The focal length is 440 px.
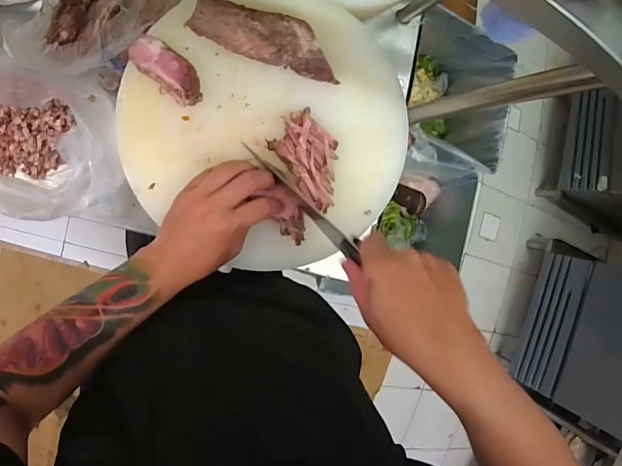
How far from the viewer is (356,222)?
550 mm

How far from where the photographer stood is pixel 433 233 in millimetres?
1075

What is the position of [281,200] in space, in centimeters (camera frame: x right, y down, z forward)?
(-3.4, -3.8, 50.4)

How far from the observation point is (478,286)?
1.76 meters

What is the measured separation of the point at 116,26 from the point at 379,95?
0.34 meters

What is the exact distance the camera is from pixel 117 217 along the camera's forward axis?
0.56 metres

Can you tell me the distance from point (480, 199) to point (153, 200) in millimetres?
1469

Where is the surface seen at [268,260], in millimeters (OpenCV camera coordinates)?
(-52, 33, 529)

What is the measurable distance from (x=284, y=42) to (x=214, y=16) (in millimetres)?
85

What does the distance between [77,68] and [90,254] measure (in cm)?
98.8

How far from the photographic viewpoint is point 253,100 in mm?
509

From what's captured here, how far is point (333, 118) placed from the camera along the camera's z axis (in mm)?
529

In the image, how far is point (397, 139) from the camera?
55.3cm

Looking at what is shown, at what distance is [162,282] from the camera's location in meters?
0.44

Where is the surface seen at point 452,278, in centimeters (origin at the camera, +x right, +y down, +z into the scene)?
(12.5, 3.9, 37.0)

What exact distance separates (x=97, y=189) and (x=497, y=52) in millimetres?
1004

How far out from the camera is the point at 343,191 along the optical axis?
53.8 cm

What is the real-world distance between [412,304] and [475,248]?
1496mm
